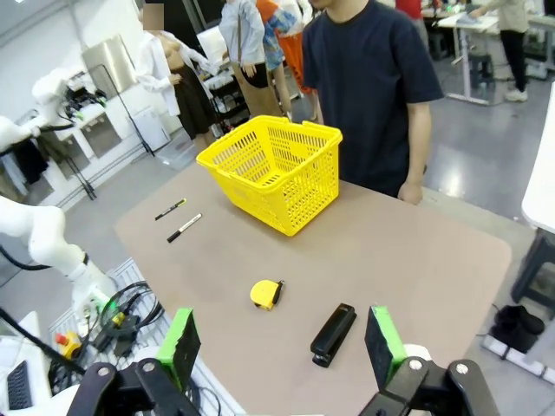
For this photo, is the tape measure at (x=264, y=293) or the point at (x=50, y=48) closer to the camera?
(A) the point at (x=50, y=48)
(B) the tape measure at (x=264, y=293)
(B)

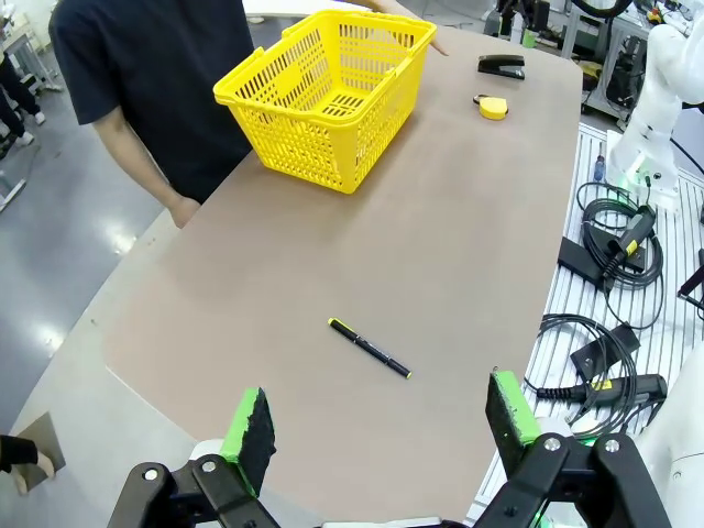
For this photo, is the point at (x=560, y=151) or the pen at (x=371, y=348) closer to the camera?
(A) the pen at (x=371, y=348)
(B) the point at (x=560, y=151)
(A)

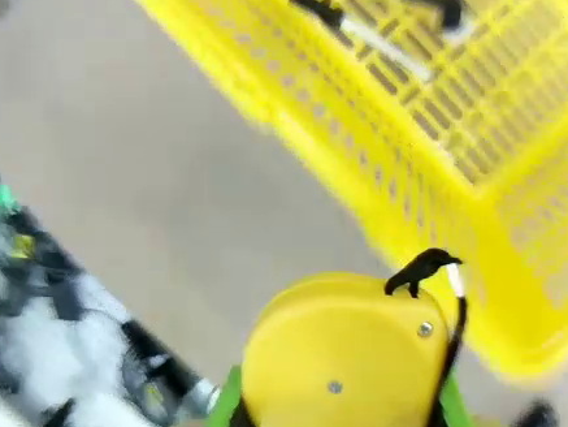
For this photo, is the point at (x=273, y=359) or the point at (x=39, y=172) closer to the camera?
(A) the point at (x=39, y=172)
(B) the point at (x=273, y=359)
(B)

